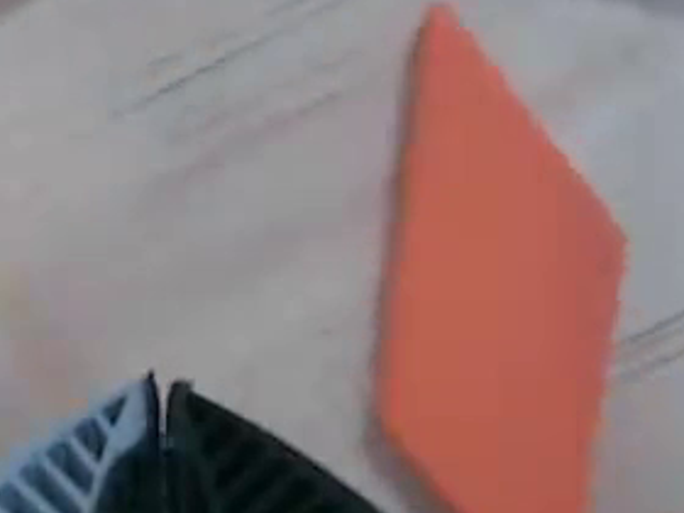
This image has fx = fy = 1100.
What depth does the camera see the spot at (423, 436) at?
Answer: 0.131 m
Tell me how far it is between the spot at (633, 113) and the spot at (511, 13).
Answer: 0.018 m
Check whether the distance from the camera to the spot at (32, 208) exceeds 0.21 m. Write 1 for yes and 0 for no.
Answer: 0
